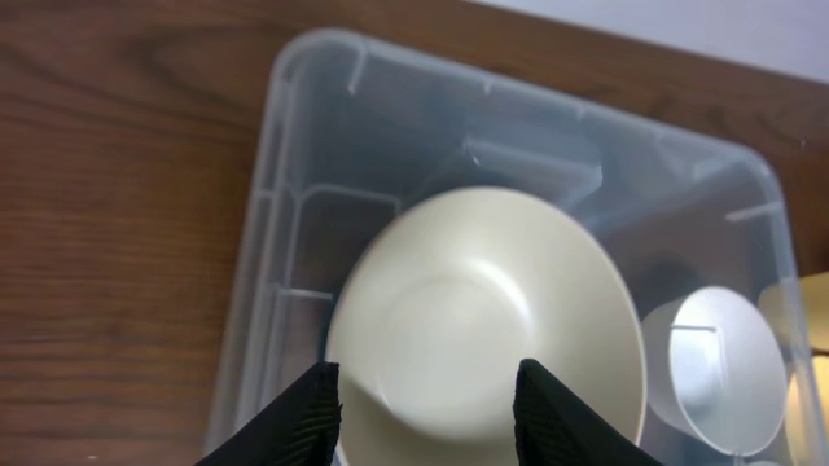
1. What forward distance along the approach axis separates the fingertips from the container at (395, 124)?
[a] 11 inches [b] 6 inches
b
2. Left or right: which way must the jaws travel to line up with the white bowl at (485, 289)?
[a] right [b] left
a
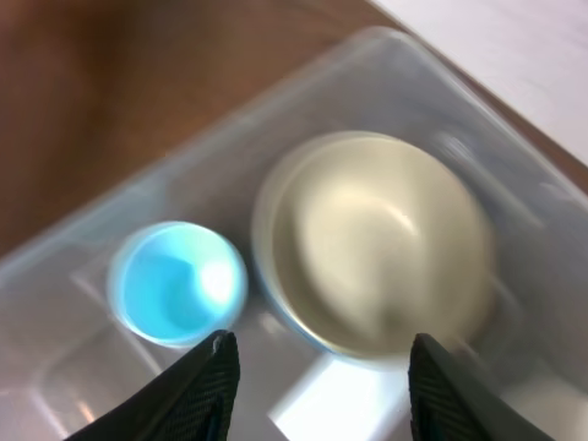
3. What forward distance along the approach axis separates the fingertips from the container at (41, 363)?
[a] 6 inches [b] 4 inches
a
4. Left or right: which way must the jaws travel to line up with the container at (41, 363)?
[a] right [b] left
b
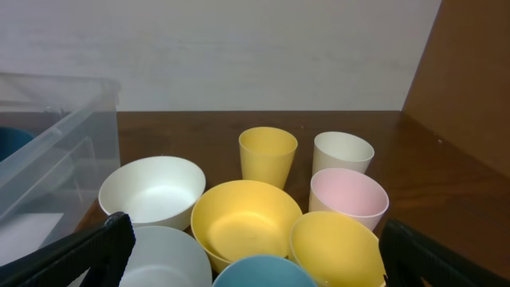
5. What forward distance along the approach axis separates the fingertips from the pink cup at (347, 194)?
[a] 14 inches [b] 7 inches
b
6. Left or right: which way must the jaws travel to line up with the white bowl at (153, 190)?
[a] left [b] right
a
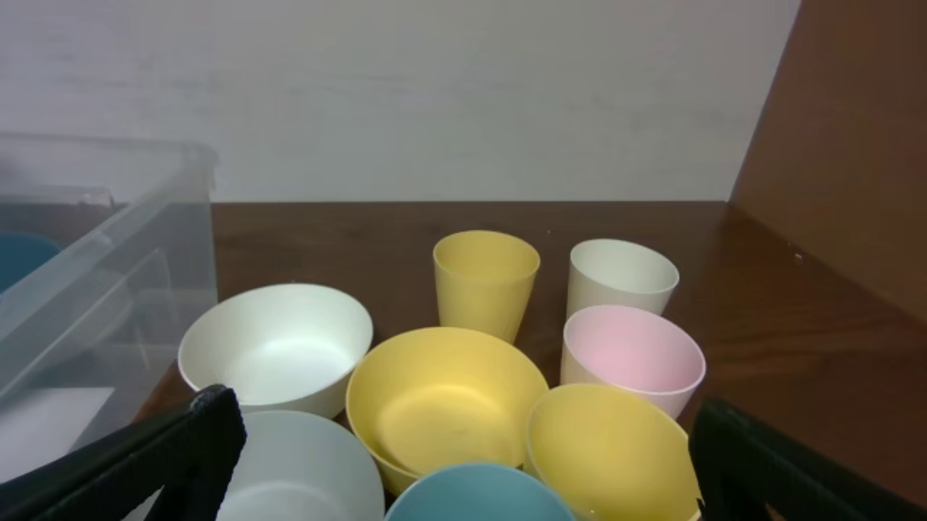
7. What forward distance along the approach axis separates the fingertips from the pink cup at (629, 349)?
[a] 14 inches [b] 26 inches [c] 7 inches
c
8. Left or right: which way must the jaws travel to line up with the pink cup at (629, 349)?
[a] right [b] left
a
